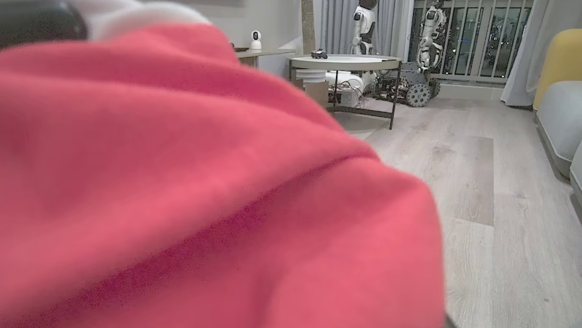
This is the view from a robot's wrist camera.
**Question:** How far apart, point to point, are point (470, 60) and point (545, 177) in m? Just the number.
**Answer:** 2.32

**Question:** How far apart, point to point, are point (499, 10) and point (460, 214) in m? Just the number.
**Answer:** 2.98

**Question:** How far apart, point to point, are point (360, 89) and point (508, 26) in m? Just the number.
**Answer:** 1.58

